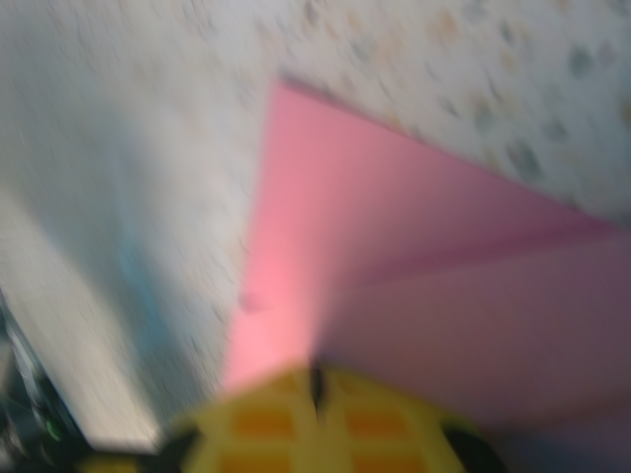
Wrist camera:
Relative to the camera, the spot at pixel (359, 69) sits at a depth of 2.5 inches.
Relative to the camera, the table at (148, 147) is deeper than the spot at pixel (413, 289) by 2.1 inches.
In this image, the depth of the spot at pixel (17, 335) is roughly 21.9 inches.
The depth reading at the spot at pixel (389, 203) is 2.7 inches.
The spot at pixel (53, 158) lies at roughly 7.9 inches from the camera.
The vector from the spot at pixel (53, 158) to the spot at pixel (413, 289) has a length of 8.3 inches.
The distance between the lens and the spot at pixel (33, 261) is 12.6 inches.
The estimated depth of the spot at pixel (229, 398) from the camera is 2.8 inches.
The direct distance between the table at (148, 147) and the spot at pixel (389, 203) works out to 3.6 inches.
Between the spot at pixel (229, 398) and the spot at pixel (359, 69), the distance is 2.5 inches.
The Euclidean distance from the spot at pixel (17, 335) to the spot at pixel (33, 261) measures 13.0 inches.
